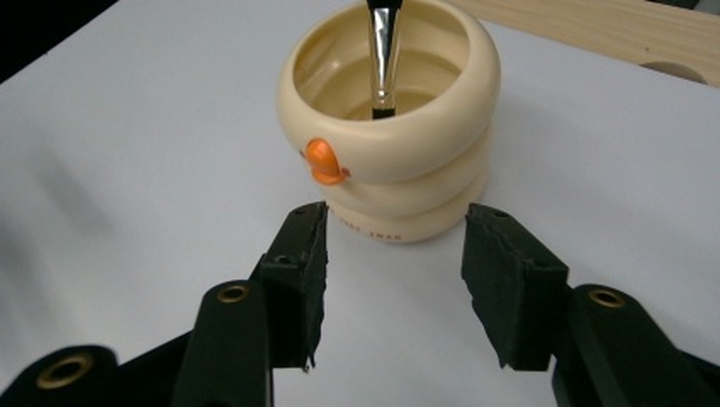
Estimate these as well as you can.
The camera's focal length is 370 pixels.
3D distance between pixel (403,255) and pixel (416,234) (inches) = 0.8
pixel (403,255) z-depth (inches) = 8.5
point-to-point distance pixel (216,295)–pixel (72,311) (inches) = 10.2
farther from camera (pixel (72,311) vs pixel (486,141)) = pixel (72,311)
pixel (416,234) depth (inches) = 8.0
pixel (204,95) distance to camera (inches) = 13.0
